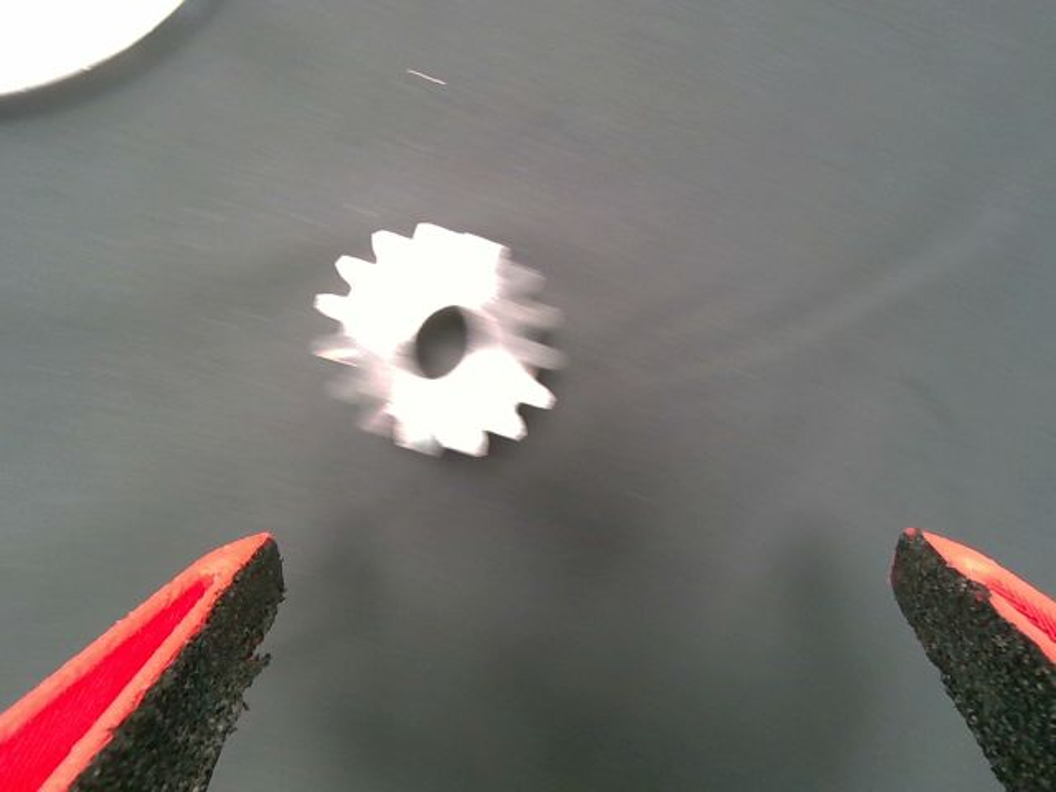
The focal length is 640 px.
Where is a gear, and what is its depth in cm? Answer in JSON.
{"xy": [431, 276], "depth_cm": 13.1}
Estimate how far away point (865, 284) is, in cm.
14.6
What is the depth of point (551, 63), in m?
0.135
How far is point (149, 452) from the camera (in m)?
0.131
